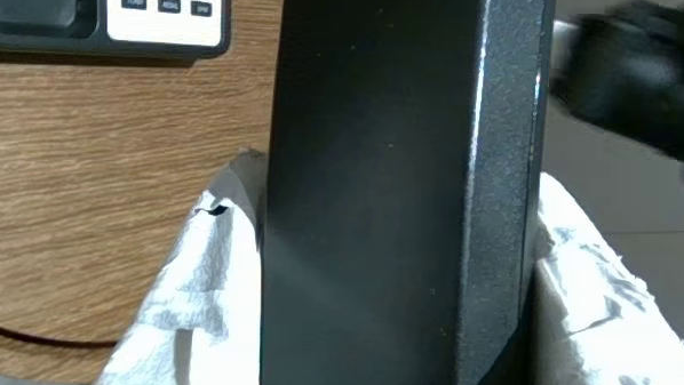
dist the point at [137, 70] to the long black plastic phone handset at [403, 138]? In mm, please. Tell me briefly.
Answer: 361 millimeters or so.
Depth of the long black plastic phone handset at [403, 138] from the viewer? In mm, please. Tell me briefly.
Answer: It's about 87 millimeters away.
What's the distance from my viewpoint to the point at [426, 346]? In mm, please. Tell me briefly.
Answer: I'd estimate 83 millimeters.
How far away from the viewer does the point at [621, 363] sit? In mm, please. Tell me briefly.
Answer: Somewhere near 74 millimeters.
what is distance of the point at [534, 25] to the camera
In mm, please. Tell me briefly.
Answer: Estimated at 89 millimeters.
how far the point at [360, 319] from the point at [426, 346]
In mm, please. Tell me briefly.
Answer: 8 millimeters or so.
